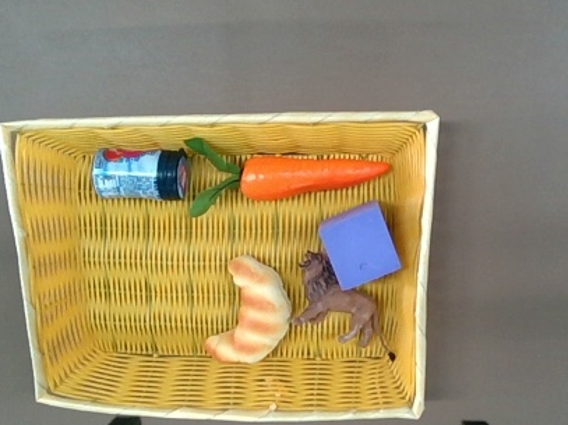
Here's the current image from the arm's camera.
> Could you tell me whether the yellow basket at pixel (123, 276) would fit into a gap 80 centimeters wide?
Yes.
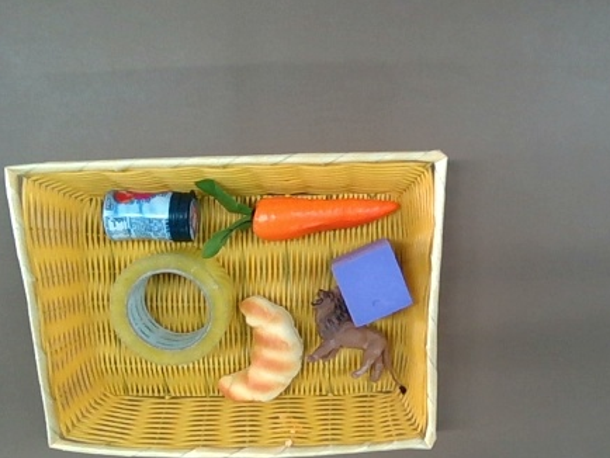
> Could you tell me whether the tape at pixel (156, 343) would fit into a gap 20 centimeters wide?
Yes.
